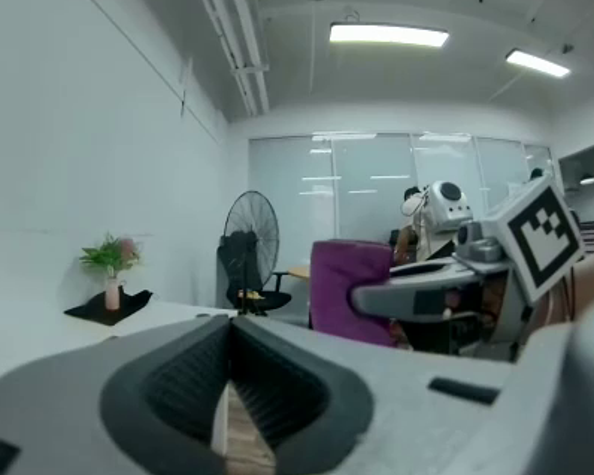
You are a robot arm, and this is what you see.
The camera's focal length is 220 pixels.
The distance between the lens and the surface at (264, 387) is 8.6 cm.
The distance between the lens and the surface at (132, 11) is 67.7 cm.
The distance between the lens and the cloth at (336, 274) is 20.9 cm.
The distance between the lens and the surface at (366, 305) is 19.6 cm.
